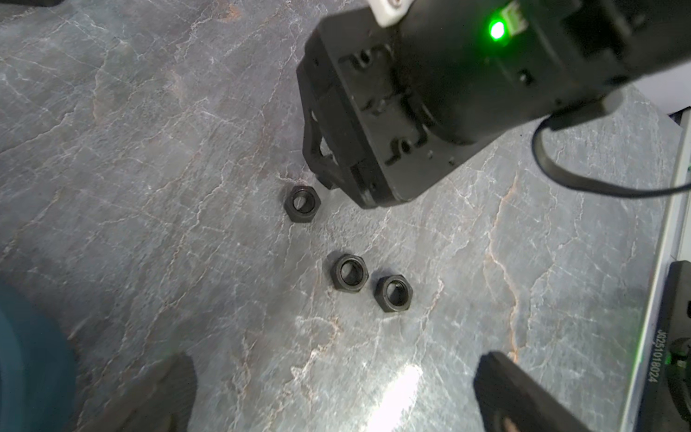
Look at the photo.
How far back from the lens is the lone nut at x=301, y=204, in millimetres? The lone nut at x=301, y=204 sits about 209 mm away.
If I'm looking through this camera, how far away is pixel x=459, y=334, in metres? 0.220 m from the camera.
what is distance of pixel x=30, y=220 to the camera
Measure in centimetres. It's about 16.1 cm away.
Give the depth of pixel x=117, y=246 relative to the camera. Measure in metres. Estimated at 0.171 m.
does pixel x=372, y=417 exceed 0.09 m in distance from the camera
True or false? true
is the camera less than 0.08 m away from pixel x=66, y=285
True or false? false
